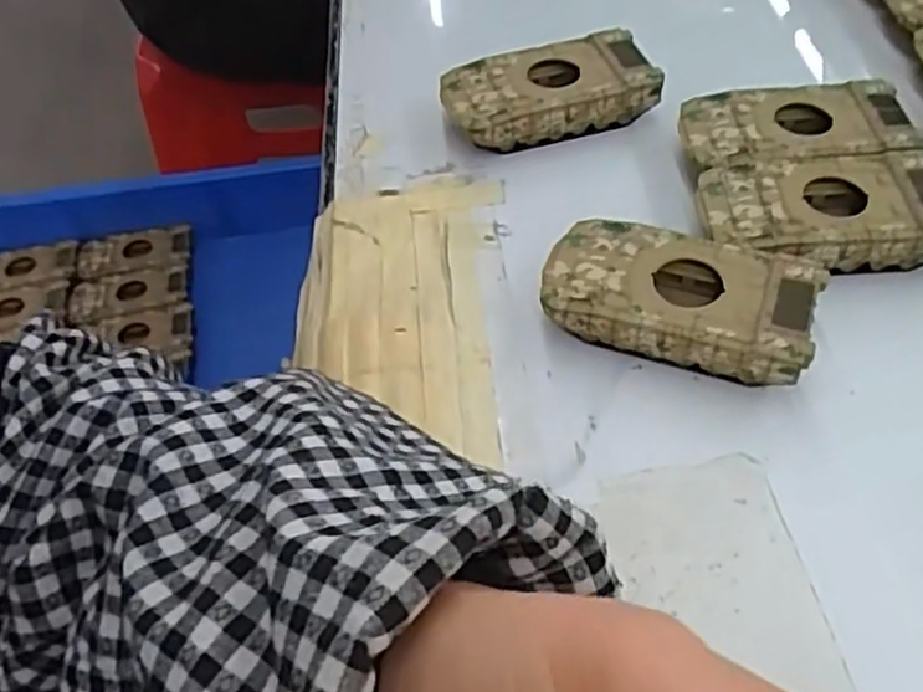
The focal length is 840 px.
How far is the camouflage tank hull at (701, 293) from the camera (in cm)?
31.2
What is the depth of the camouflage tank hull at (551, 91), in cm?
39.6
